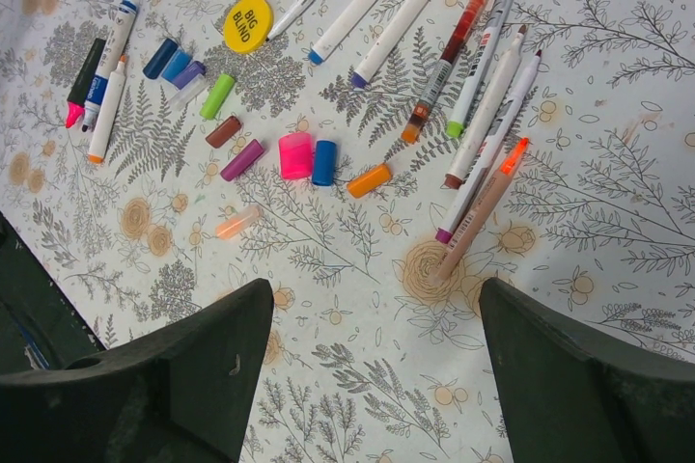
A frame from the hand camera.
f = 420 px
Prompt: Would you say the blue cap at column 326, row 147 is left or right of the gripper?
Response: left

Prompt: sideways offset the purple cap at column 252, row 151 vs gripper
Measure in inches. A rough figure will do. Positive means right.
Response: -4

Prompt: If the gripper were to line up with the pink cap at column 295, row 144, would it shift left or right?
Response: left

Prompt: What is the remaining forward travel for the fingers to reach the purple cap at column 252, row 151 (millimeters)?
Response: 181

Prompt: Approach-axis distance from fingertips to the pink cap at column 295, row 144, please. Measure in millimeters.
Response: 168

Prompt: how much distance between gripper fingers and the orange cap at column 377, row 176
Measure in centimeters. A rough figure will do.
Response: 15

